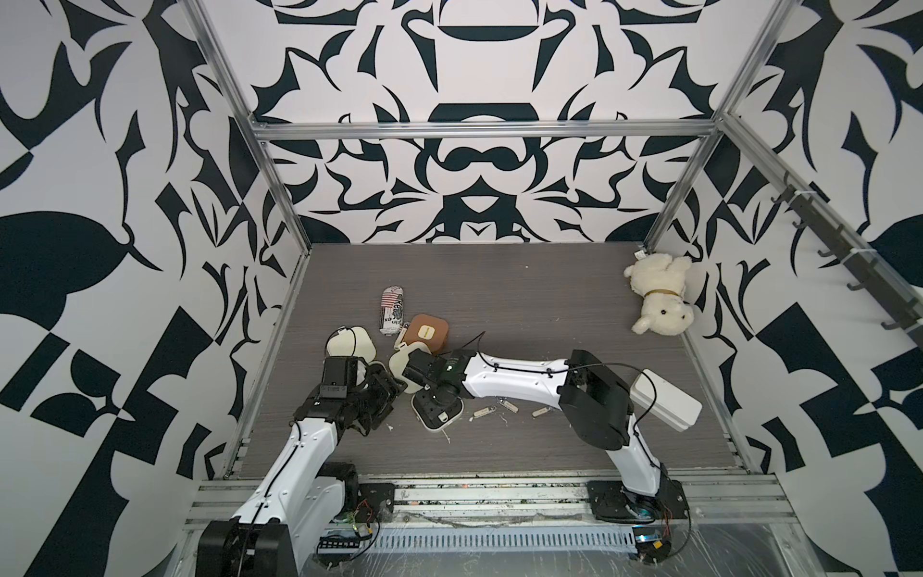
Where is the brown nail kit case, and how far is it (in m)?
(432, 330), 0.998 m
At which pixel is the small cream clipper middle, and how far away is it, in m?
(508, 405), 0.880 m
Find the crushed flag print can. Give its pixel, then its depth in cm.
(392, 310), 101.7 cm
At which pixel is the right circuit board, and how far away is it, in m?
(652, 547), 0.717 m
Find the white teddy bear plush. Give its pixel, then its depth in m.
(659, 280), 1.030 m
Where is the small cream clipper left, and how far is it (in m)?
(481, 412), 0.877 m
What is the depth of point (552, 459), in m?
0.815
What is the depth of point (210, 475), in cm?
81.8
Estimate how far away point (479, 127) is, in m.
0.949
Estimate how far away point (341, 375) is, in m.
0.673
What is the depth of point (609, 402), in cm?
53.1
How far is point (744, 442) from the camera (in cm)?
87.8
